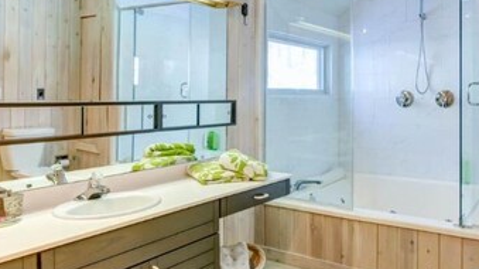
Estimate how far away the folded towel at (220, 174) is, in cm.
254.9
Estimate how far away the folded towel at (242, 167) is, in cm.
258.4
